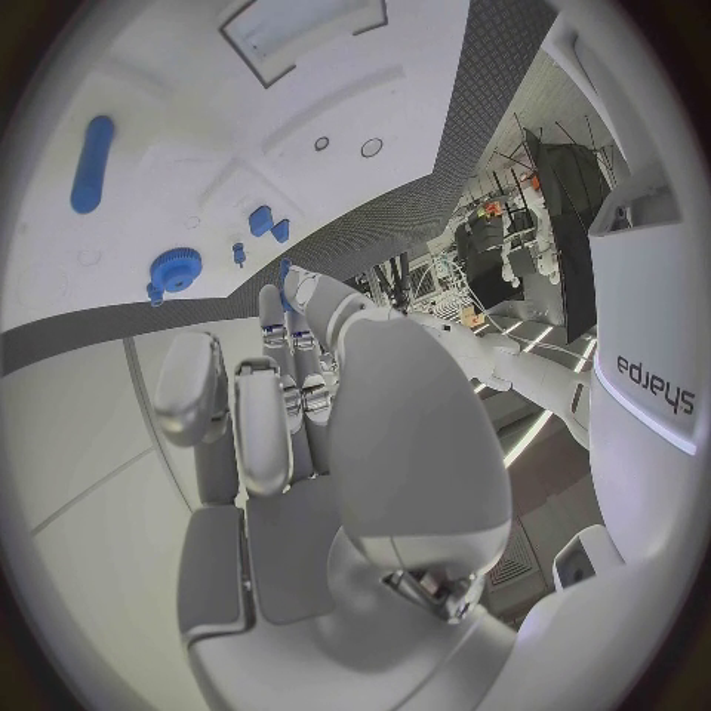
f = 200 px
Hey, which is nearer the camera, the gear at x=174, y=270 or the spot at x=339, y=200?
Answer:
gear at x=174, y=270
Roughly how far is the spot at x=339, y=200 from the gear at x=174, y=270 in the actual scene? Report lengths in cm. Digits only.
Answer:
20.3
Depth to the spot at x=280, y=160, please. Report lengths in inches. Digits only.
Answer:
5.0
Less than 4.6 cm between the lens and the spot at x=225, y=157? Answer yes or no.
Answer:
No.
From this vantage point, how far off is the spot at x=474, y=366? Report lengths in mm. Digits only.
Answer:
358
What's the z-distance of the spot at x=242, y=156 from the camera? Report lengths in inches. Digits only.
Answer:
4.2
